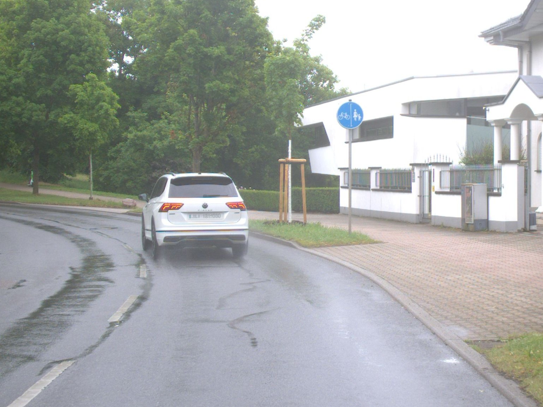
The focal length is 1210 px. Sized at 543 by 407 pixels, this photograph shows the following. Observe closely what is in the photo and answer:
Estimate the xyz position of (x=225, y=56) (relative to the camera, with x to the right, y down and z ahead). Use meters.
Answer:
(-1.48, -4.72, 39.12)

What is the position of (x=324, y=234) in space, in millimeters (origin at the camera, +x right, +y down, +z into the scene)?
(1139, 650, 25967)

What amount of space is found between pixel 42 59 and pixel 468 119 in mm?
20754

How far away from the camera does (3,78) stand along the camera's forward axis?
5874 cm

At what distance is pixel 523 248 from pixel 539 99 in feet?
45.6

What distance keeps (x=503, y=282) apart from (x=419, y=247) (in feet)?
22.3

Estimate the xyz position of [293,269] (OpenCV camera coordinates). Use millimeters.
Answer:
(350, 1045, 19369)

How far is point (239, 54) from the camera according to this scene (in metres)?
39.7

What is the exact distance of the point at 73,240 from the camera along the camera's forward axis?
92.0 ft

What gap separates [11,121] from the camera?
195 ft

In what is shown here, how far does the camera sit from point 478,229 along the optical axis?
28318 mm

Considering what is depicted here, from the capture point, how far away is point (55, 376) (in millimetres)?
9555

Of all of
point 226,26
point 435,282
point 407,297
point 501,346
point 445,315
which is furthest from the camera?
point 226,26

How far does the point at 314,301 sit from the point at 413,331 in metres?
2.79

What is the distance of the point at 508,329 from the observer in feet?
38.3

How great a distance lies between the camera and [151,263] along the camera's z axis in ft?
71.6

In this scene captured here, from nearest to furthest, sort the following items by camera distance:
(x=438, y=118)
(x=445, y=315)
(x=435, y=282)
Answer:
(x=445, y=315)
(x=435, y=282)
(x=438, y=118)

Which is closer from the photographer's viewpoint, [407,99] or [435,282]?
[435,282]

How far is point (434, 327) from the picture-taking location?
40.1 ft

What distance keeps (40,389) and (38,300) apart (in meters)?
6.87

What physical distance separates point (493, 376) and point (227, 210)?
13.1 meters

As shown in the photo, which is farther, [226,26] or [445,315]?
[226,26]

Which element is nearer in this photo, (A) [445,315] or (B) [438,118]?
(A) [445,315]
